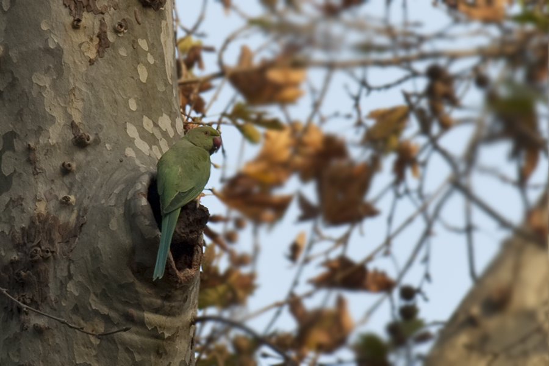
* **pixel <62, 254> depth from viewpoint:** 188.3 centimeters
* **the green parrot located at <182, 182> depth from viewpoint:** 204.8 centimeters
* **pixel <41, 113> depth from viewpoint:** 197.7 centimeters
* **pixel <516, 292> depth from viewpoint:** 155.3 centimeters
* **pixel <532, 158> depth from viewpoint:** 157.1 centimeters
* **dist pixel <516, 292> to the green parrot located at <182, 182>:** 82.2 centimeters
